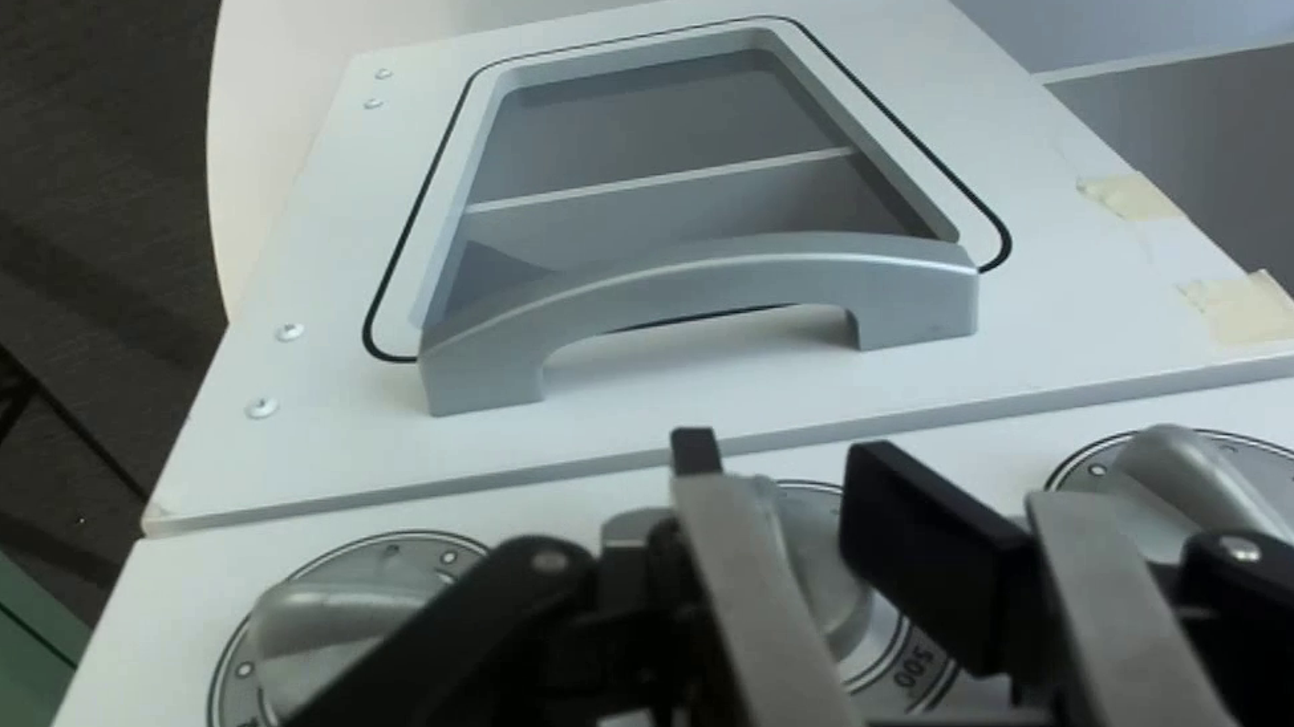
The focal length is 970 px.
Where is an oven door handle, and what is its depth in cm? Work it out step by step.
Position in the image: (700, 288)
Endpoints: (419, 352), (974, 267)
Span in pixels = sqrt((974 - 419)^2 + (352 - 267)^2) = 561 px
Physical span ≈ 12.0 cm
Depth = focal length * physical span / span in pixels = 970 * 12.0 / 561 = 20.7 cm
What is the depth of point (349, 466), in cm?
21.0
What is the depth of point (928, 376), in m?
0.206
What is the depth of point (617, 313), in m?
0.208
